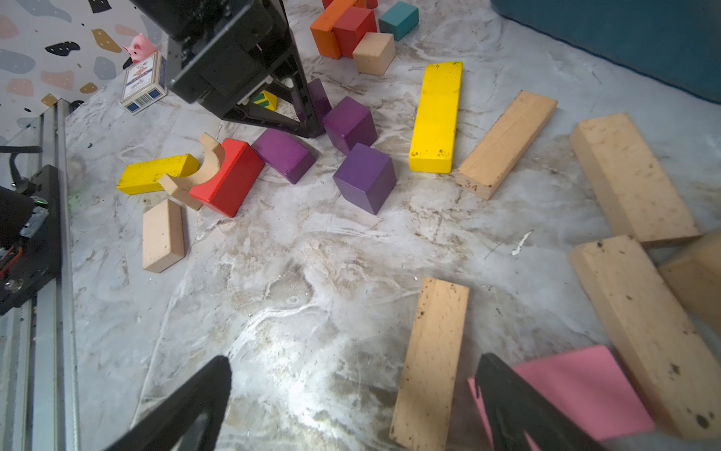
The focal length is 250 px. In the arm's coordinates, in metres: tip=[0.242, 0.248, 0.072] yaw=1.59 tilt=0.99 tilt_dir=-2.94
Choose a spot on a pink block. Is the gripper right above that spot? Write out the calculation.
Pink block: pixel (585, 386)
Going straight down, the gripper lands at: (384, 370)
Offset right in the image ≈ 0.088 m
Offset up in the image ≈ -0.006 m
Image right, in the arm's axes = (cos(yaw), sin(yaw)) = (cos(1.59), sin(1.59)) = (-0.019, 1.000)
Image up, in the arm's axes = (-sin(yaw), cos(yaw)) = (-1.000, -0.019)
Move = offset right × image right + offset up × image up = 0.088 × (-0.019, 1.000) + (-0.006) × (-1.000, -0.019) = (0.004, 0.088) m
Target = tip + move = (0.242, 0.248) + (0.004, 0.088) = (0.246, 0.336) m
Distance to move = √(0.004² + 0.088²) = 0.088 m
Lined up (within 0.02 m)? 0.088 ≥ 0.02, so no
